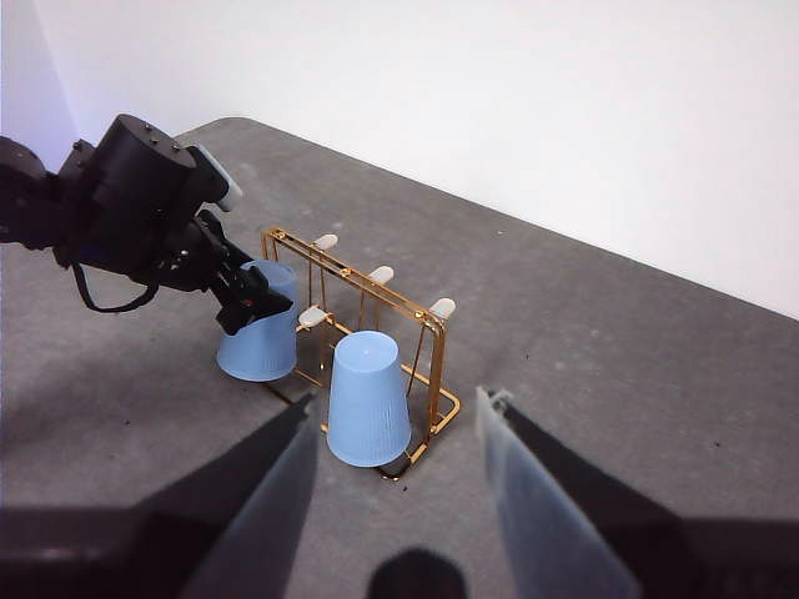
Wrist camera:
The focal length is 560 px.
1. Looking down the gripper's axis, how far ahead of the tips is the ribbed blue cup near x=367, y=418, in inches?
11.9 in
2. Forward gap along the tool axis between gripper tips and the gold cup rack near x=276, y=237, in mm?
409 mm
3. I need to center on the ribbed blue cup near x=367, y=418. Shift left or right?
left
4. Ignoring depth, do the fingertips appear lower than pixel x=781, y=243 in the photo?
yes
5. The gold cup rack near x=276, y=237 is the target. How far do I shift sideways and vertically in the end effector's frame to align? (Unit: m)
left by 0.126 m, then down by 0.069 m
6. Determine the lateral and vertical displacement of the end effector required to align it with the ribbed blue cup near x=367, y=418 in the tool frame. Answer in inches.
left by 1.4 in, then down by 8.0 in
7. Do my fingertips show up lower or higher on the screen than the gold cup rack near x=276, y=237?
lower
